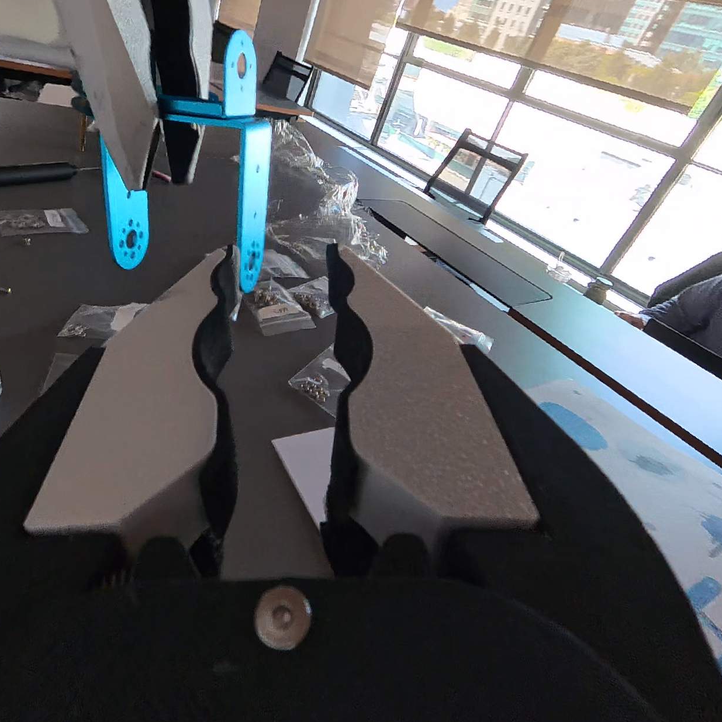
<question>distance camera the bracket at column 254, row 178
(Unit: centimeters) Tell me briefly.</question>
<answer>The z-distance from the camera to the bracket at column 254, row 178 is 16.1 cm.</answer>
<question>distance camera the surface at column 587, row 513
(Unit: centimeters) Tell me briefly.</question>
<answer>The z-distance from the camera to the surface at column 587, row 513 is 7.3 cm.</answer>
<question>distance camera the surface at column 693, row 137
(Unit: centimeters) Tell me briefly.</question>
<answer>The z-distance from the camera to the surface at column 693, row 137 is 291.9 cm.</answer>
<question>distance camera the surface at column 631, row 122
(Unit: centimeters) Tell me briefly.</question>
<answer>The z-distance from the camera to the surface at column 631, row 122 is 310.5 cm.</answer>
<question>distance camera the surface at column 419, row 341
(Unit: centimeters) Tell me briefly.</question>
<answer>The z-distance from the camera to the surface at column 419, row 341 is 9.8 cm.</answer>
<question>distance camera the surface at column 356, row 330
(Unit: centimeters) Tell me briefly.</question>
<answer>The z-distance from the camera to the surface at column 356, row 330 is 10.1 cm.</answer>
